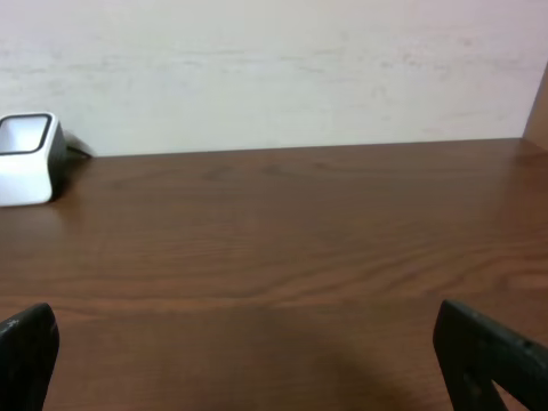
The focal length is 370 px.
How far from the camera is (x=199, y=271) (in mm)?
352

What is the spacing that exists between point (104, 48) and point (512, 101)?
0.624m

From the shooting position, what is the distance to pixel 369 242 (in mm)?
396

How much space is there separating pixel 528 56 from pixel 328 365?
569mm

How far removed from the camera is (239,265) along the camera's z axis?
36.0 centimetres

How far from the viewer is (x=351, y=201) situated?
1.528 ft

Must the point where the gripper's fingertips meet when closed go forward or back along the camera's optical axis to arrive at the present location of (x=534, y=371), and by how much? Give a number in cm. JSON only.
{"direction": "back", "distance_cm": 2.4}

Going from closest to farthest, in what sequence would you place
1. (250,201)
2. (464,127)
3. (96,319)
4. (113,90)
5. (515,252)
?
(96,319) → (515,252) → (250,201) → (113,90) → (464,127)

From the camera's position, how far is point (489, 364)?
8.0cm

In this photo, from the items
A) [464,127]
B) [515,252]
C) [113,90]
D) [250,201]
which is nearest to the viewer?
[515,252]

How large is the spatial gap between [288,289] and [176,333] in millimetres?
105

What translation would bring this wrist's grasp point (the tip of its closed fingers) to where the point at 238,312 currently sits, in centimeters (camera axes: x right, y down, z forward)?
(-2.2, 5.5, 21.6)

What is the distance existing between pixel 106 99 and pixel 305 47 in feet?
0.986

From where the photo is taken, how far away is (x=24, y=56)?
0.483 m

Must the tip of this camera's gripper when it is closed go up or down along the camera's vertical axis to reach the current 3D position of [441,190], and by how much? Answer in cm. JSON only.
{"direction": "up", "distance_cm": 5.4}

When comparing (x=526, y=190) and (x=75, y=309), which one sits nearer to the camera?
(x=75, y=309)

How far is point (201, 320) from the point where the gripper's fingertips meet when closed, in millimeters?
222

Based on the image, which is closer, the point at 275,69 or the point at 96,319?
the point at 96,319

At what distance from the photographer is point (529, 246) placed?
1.306 feet

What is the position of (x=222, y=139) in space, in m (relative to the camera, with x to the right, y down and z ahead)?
(-0.083, -0.104, 0.585)

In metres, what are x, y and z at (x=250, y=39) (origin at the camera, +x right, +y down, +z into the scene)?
(-0.033, -0.232, 0.515)

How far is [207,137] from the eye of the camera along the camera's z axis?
57.9 centimetres

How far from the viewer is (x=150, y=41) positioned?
49.7 centimetres

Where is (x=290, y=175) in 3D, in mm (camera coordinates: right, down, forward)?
(22, -42, 524)

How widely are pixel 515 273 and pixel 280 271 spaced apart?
0.218 meters

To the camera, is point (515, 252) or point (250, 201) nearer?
point (515, 252)

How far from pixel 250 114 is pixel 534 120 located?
450mm
